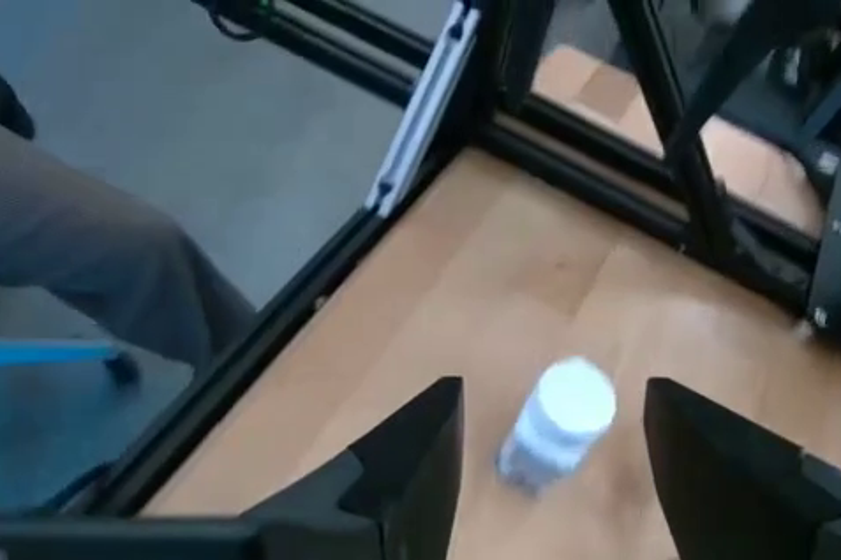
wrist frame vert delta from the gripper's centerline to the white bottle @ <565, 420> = Down: 84 millimetres.
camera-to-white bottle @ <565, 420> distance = 268 millimetres.
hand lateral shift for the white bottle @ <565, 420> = Right: 21 millimetres.
